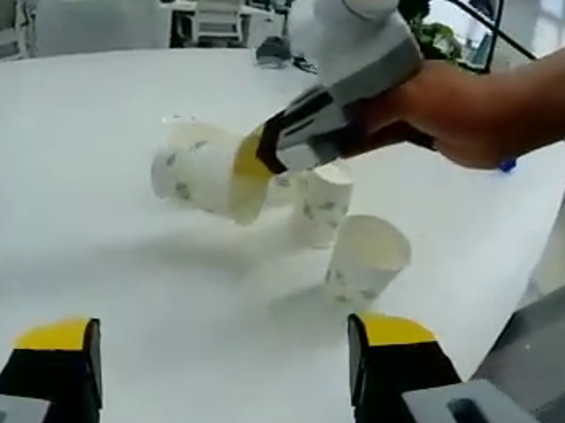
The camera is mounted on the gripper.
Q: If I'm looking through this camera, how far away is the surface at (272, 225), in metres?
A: The depth is 0.424 m.
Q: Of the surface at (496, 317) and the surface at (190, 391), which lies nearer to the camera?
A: The surface at (190, 391) is nearer the lens.
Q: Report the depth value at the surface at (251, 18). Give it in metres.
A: It's roughly 2.636 m from the lens.
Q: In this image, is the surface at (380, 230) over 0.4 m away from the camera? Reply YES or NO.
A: NO.
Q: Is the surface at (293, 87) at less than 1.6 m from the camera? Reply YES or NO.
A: YES.
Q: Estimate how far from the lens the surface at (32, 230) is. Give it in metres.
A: Somewhere near 0.313 m.
